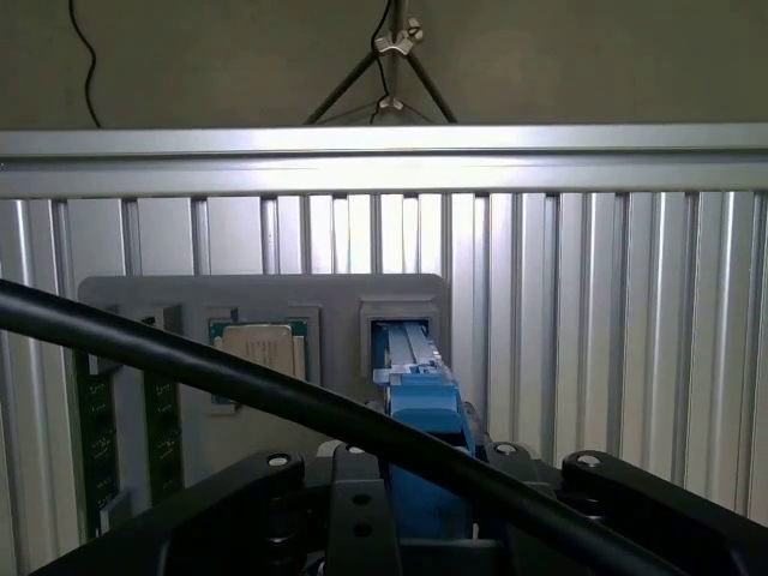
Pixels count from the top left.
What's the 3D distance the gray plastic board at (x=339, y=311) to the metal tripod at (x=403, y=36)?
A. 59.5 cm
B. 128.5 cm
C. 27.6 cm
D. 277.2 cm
A
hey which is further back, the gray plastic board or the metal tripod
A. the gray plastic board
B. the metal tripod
B
